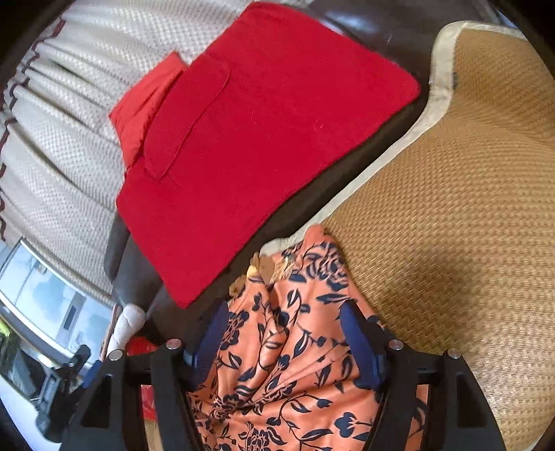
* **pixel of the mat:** column 451, row 207
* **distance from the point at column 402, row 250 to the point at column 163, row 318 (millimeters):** 753
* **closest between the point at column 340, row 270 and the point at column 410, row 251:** point at column 410, row 251
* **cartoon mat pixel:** Not in frame.
